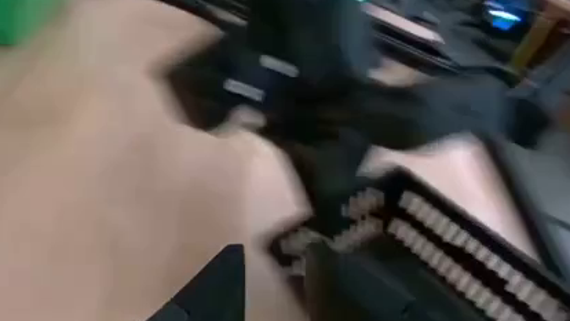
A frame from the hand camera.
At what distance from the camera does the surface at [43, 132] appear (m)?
Around 0.284 meters
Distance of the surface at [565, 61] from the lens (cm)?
Around 282.1 centimeters
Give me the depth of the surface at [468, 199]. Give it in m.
Around 0.467 meters
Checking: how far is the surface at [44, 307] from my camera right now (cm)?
Around 20.8 centimeters
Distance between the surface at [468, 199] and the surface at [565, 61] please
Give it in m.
Around 2.820 meters
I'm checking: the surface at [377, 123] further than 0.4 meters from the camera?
No
